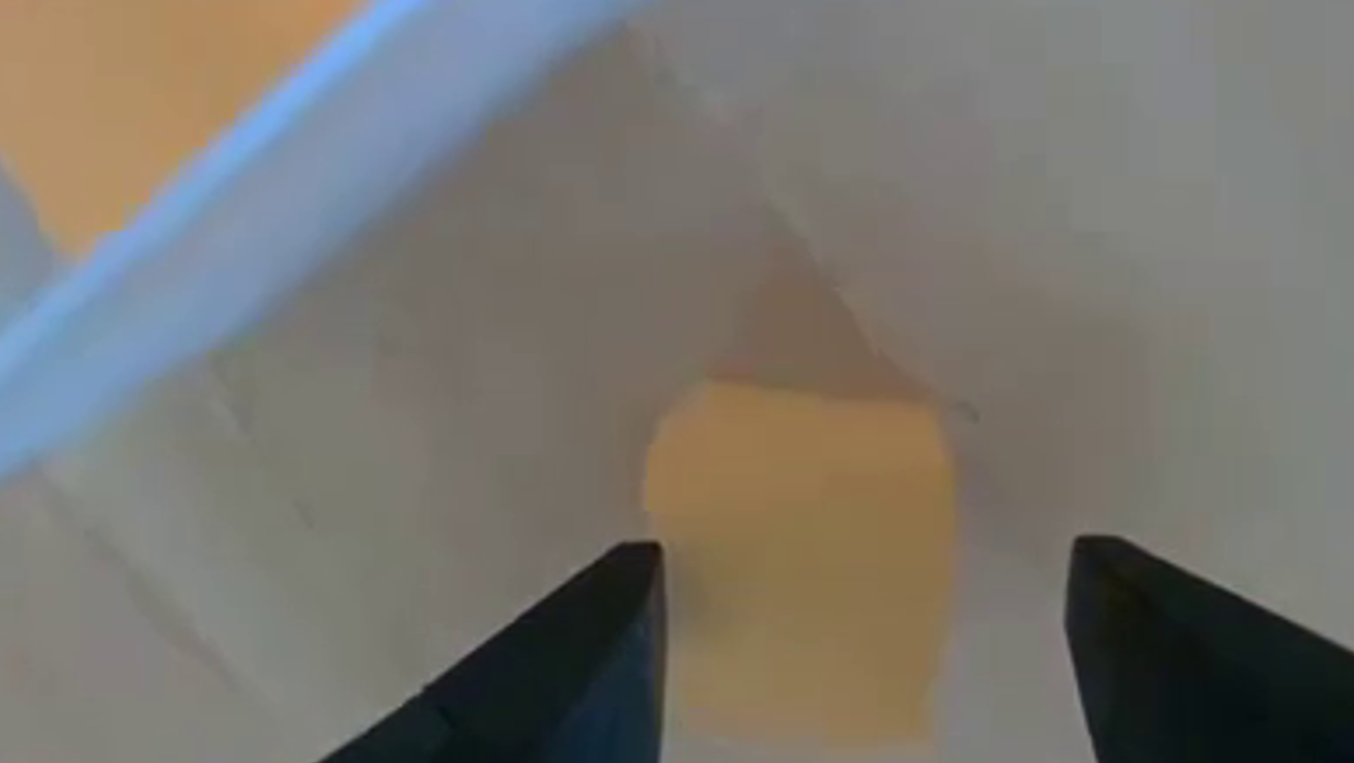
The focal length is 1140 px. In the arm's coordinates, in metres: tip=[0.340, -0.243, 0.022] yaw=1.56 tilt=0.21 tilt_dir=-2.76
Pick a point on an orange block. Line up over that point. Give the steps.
Orange block: at (799, 558)
Going straight down, the gripper lands at: (875, 562)
Gap right in the picture ≈ -0.009 m
Gap up in the picture ≈ 0.000 m
Picture right, in the arm's axes = (cos(yaw), sin(yaw)) = (cos(1.56), sin(1.56)) = (0.011, 1.000)
Picture up, in the arm's axes = (-sin(yaw), cos(yaw)) = (-1.000, 0.011)
Move = gap right × picture right + gap up × picture up = -0.009 × (0.011, 1.000) + 0.000 × (-1.000, 0.011) = (0.000, -0.009) m
Goal = tip + move = (0.340, -0.243) + (0.000, -0.009) = (0.340, -0.252) m
Length of the move = √(0.000² + (-0.009)²) = 0.009 m
Lined up before moving (within 0.02 m)? 0.009 < 0.02, so yes
